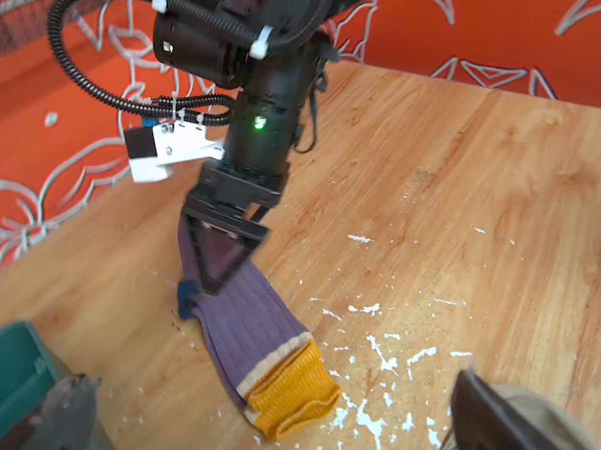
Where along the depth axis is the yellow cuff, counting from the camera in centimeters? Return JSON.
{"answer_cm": 33.3}

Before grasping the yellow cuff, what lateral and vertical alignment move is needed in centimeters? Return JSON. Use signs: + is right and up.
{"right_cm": 2.6, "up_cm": -22.4}

